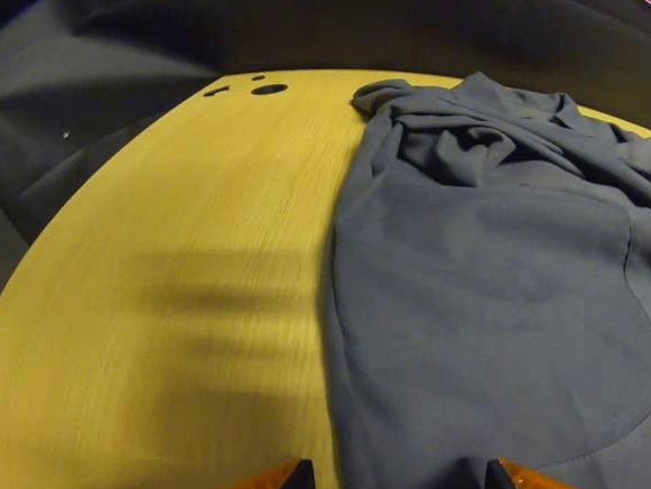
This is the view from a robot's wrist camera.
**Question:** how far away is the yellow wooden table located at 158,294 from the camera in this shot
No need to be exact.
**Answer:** 220 millimetres

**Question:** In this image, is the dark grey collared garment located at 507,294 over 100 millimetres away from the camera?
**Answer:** Yes

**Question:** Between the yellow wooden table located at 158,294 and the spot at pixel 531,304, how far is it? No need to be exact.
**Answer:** 233 millimetres

